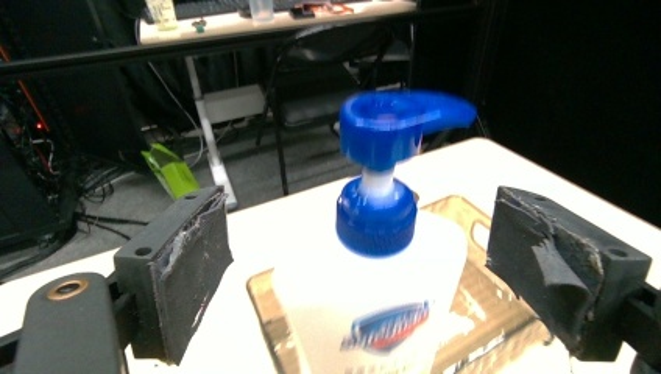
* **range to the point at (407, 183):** 550 mm
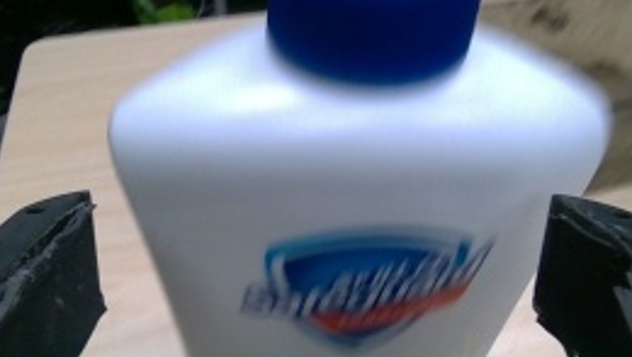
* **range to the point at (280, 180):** 101 mm
